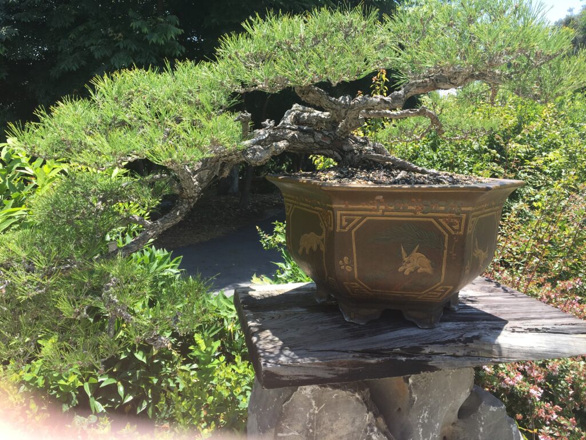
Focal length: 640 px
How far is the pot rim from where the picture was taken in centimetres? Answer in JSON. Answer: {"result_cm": 106.2}
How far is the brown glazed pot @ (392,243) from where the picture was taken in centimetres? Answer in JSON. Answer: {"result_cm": 110.2}
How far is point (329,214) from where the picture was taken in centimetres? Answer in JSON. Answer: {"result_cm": 112.4}
